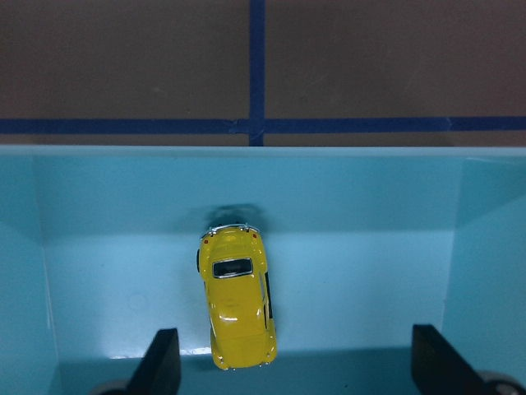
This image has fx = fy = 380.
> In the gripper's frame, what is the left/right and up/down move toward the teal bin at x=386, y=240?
76 millimetres to the right, then 16 millimetres up.
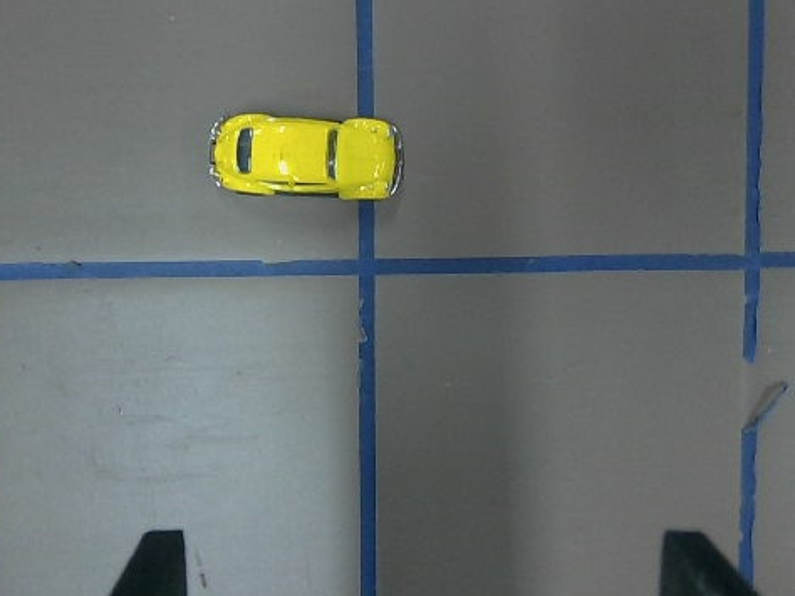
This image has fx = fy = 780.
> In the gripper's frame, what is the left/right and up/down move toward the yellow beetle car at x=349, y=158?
17 millimetres to the left, then 90 millimetres up.
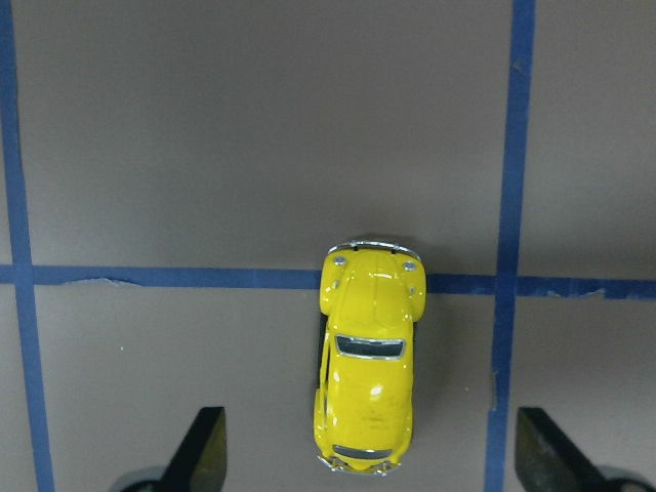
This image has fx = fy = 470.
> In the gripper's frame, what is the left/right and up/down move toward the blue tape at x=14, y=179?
162 millimetres to the left, then 83 millimetres up.
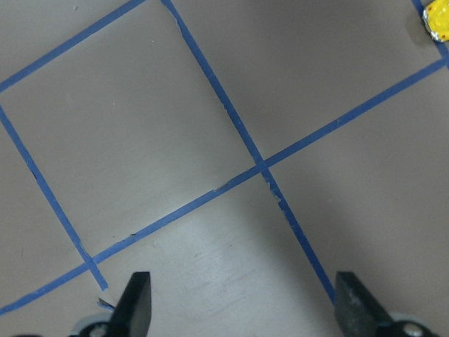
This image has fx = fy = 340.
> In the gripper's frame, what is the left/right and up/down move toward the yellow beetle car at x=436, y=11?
236 millimetres to the right, then 199 millimetres up.
